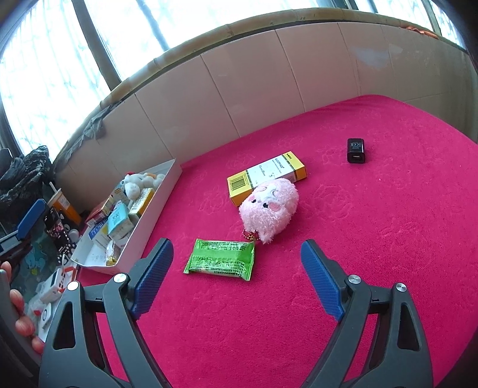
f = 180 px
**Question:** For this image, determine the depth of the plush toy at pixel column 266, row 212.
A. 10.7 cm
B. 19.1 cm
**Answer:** B. 19.1 cm

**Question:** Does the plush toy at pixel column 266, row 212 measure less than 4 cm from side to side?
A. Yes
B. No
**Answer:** B. No

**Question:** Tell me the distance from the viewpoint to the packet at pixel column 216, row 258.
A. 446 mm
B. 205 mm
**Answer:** B. 205 mm

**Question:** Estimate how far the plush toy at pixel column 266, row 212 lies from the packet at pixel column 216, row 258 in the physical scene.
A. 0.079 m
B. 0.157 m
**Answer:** A. 0.079 m

